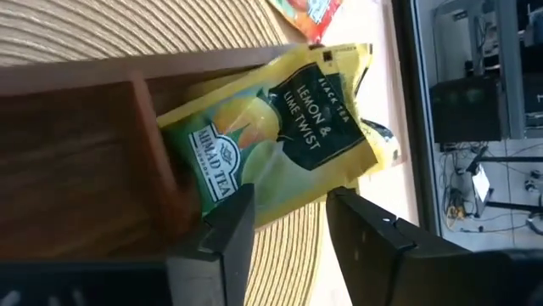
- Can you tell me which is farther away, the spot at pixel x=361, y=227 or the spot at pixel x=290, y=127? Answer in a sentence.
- The spot at pixel x=290, y=127 is further.
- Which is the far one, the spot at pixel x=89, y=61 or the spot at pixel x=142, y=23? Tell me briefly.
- The spot at pixel x=142, y=23, by depth.
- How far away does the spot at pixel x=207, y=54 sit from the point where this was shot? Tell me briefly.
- 125 millimeters or so.
